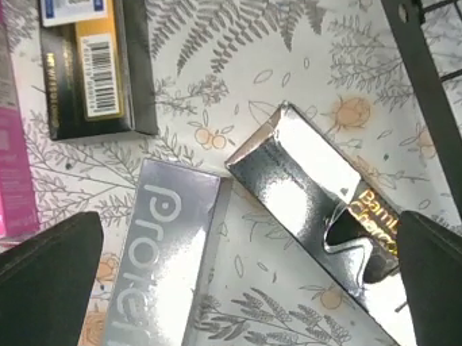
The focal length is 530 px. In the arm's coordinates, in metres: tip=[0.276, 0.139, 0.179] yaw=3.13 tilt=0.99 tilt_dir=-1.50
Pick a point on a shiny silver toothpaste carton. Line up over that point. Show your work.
Shiny silver toothpaste carton: at (327, 204)
Spot straight below the gripper: (278, 222)
Offset right in the picture ≈ 0.024 m
Offset up in the picture ≈ 0.009 m
Picture right, in the arm's axes = (cos(yaw), sin(yaw)) = (cos(3.13), sin(3.13)) = (-1.000, 0.012)
Picture up, in the arm's axes = (-sin(yaw), cos(yaw)) = (-0.012, -1.000)
Move = offset right × picture right + offset up × picture up = 0.024 × (-1.000, 0.012) + 0.009 × (-0.012, -1.000) = (-0.024, -0.009) m
New position = tip + move = (0.276, 0.139) + (-0.024, -0.009) = (0.252, 0.130) m
Length of the move = √((-0.024)² + (-0.009)²) = 0.026 m
Lined up before the move (within 0.02 m)? 0.026 ≥ 0.02, so no
